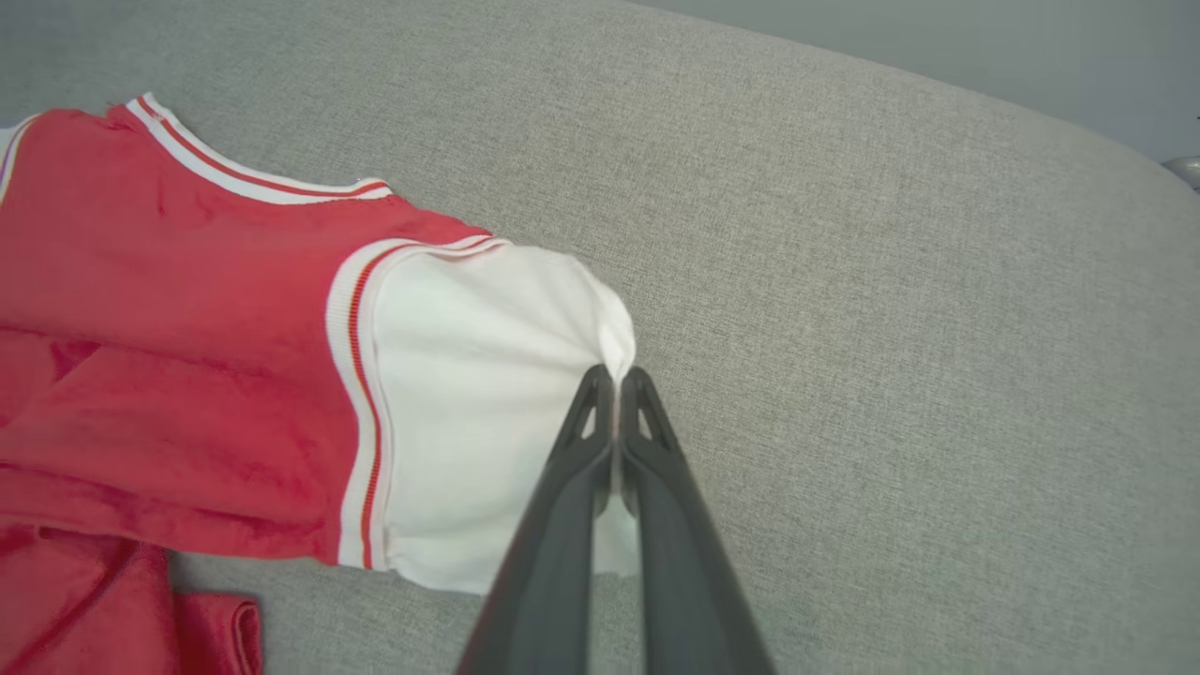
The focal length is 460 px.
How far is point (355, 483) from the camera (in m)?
0.153
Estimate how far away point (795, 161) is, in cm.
23.3
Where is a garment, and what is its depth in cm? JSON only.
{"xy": [297, 357], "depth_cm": 15.9}
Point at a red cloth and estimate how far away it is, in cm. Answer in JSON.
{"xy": [181, 418], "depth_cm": 17.4}
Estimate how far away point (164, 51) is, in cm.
25.2
